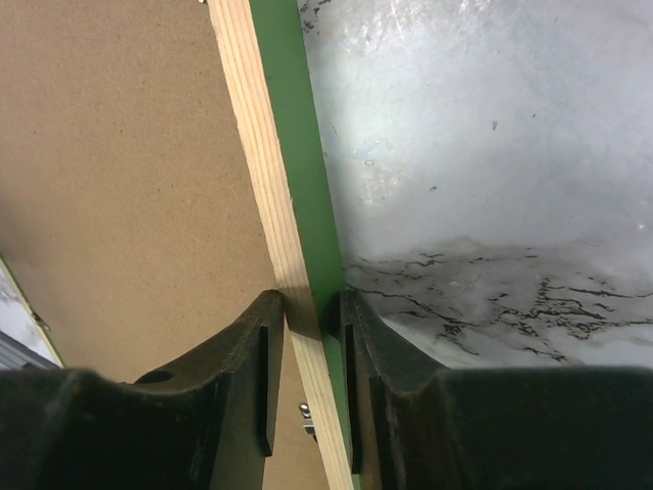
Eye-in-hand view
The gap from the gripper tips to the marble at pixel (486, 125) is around 84 mm.
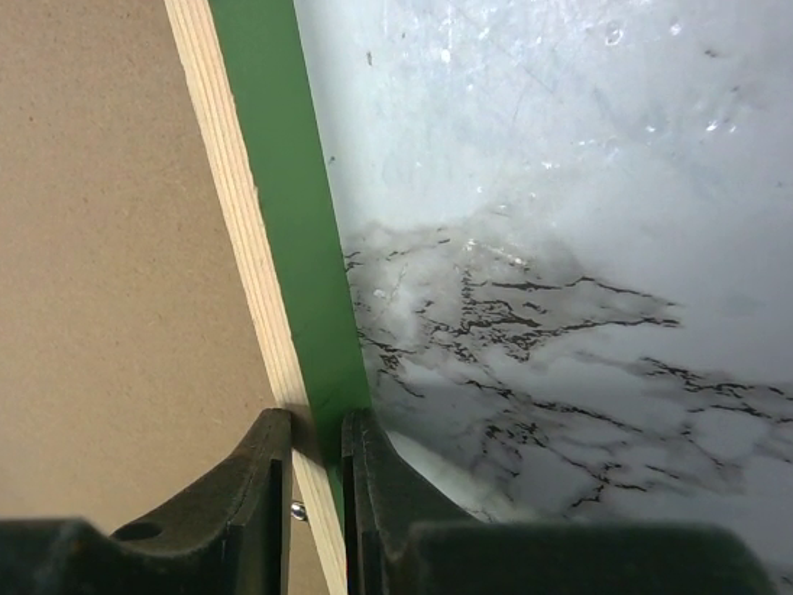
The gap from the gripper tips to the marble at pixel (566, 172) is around 87 mm.
